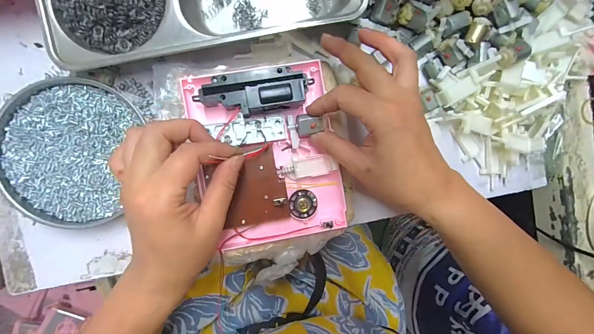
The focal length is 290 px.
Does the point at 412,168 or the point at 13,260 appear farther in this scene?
the point at 13,260

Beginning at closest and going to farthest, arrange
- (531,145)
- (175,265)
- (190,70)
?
(175,265), (190,70), (531,145)

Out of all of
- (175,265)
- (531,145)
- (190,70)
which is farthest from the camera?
(531,145)

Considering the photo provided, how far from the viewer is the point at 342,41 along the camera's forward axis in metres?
0.239

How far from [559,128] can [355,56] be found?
27.5cm

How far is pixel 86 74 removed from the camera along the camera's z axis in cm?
27.1

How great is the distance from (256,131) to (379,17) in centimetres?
16.8

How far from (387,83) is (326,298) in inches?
10.17

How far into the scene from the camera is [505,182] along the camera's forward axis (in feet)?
1.110

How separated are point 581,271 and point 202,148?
0.456 m

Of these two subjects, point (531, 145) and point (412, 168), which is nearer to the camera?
point (412, 168)

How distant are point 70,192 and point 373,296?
1.235 feet

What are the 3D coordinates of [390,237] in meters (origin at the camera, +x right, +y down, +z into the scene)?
(0.319, 0.241, 0.972)

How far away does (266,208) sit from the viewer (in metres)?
0.272

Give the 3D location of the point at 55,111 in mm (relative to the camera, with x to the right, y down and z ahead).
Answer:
(-227, -52, 268)

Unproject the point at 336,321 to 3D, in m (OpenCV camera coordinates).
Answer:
(0.044, 0.171, 0.315)

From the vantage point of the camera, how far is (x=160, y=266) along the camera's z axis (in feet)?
0.665

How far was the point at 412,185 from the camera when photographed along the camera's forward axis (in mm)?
217

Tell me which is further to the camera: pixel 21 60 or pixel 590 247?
pixel 590 247

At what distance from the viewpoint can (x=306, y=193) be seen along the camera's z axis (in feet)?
0.915

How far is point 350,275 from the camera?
1.265ft

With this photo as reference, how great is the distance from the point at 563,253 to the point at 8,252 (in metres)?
0.619

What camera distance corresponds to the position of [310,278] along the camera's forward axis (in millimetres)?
356
